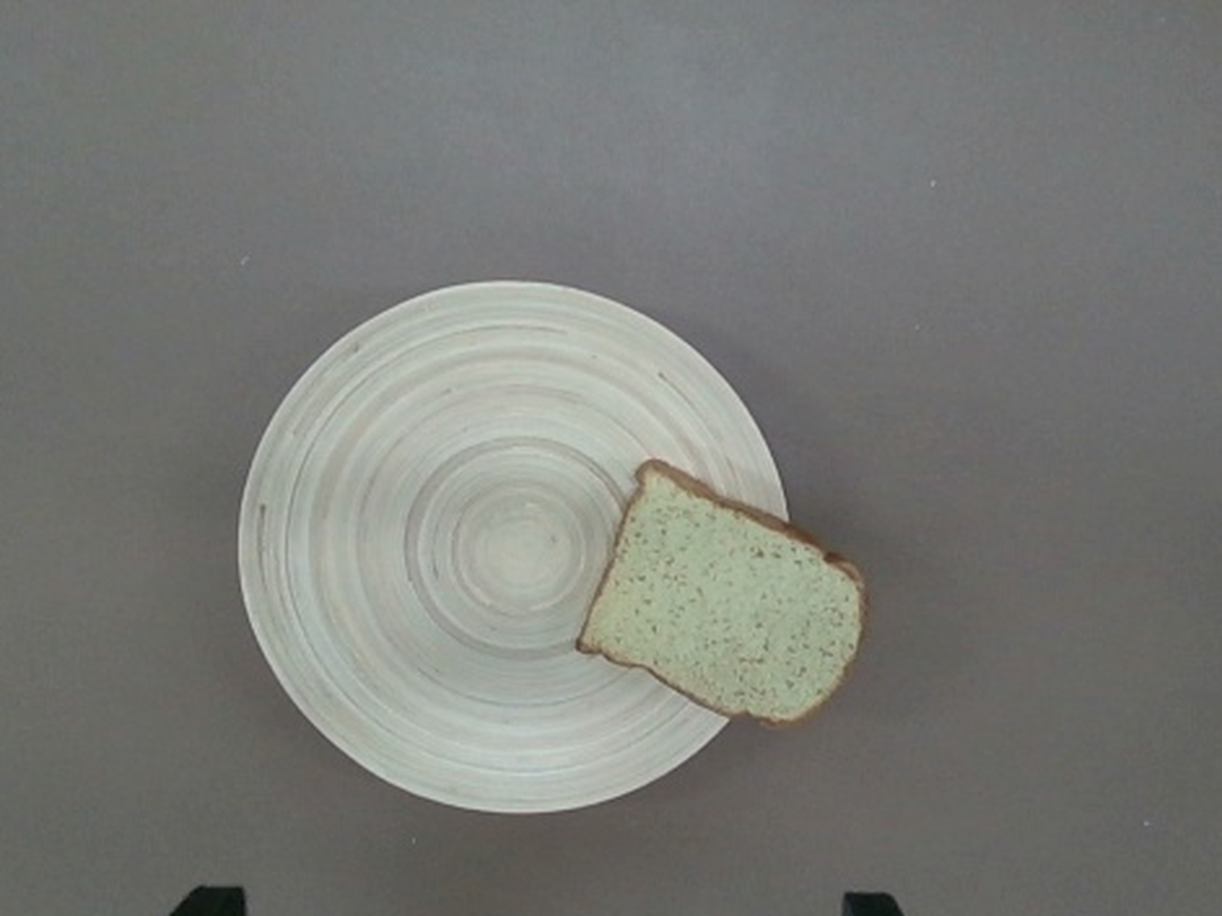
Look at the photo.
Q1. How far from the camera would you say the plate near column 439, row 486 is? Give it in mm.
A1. 562 millimeters

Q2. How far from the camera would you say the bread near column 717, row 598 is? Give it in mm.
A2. 539 millimeters

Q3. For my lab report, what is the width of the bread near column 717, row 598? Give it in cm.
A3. 13.8 centimeters

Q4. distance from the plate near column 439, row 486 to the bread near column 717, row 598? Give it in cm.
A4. 16.6 centimeters

